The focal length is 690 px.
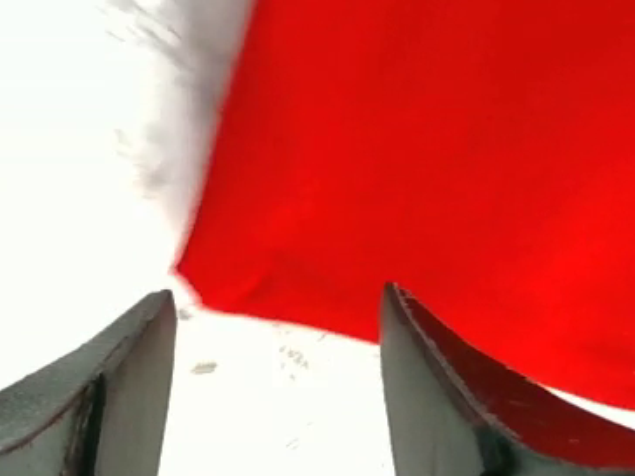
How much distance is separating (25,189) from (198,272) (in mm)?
65

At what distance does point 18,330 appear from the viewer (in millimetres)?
248

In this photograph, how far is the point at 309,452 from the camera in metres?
0.293

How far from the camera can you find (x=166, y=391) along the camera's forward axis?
0.134 meters

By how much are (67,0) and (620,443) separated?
194mm

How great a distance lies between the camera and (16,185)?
22.5cm

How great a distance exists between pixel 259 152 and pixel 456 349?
0.128 meters

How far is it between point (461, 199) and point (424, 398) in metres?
0.143

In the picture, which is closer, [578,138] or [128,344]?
[128,344]

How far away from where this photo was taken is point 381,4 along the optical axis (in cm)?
20.3

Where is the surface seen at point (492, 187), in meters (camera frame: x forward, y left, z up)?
(0.235, -0.059, 0.017)

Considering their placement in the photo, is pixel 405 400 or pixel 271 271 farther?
pixel 271 271

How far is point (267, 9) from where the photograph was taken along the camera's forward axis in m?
0.206

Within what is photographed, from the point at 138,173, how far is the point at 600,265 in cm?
17.0

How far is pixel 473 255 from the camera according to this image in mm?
244

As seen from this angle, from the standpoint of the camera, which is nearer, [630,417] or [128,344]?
[128,344]

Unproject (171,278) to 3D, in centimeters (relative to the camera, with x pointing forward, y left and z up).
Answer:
(24.9, 5.3, -1.5)

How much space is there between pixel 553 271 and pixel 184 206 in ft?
0.446

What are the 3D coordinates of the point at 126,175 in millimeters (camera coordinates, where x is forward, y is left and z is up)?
(229, 65, 21)

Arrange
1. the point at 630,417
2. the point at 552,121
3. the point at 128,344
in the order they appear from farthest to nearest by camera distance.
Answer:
the point at 630,417
the point at 552,121
the point at 128,344

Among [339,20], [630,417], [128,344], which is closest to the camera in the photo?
[128,344]

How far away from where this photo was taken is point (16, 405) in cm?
8.3

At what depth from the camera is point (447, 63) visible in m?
0.214
